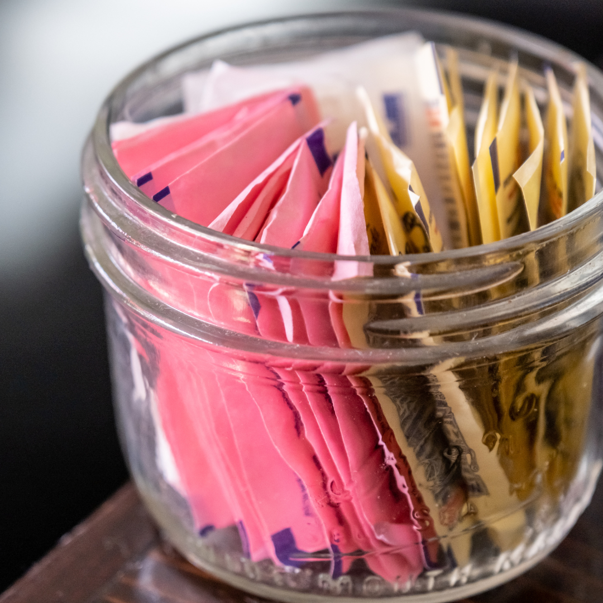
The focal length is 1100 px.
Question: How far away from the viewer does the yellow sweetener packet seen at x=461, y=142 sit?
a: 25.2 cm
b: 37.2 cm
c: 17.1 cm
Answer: c

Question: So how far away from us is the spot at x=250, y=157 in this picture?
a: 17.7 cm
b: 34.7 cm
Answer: a

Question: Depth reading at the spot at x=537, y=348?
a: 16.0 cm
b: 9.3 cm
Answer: a

